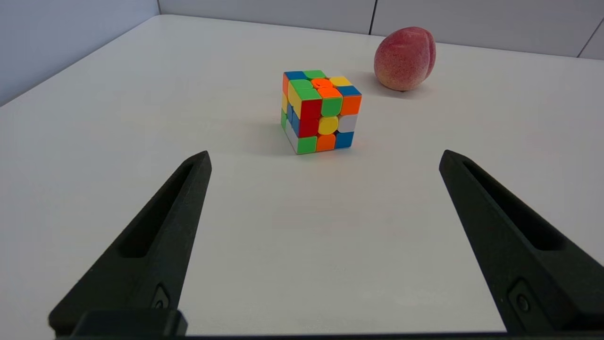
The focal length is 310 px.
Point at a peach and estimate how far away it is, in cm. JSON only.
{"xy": [406, 53], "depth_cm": 35.5}
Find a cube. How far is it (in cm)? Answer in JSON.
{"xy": [322, 98], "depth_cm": 25.0}
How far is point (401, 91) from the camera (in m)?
0.402
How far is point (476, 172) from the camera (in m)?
0.104
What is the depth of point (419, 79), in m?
0.380
